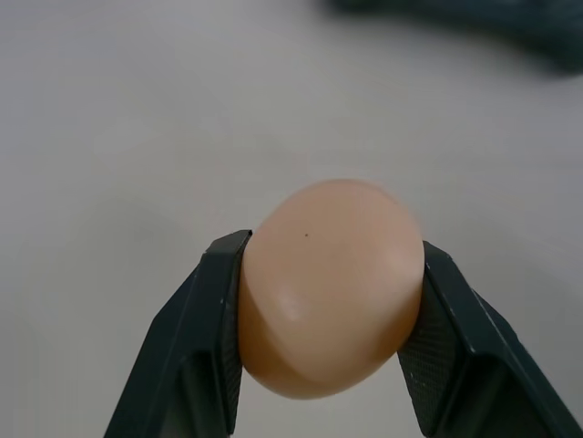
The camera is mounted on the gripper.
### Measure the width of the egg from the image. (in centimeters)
about 3.6 centimetres

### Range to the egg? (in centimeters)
about 6.7 centimetres

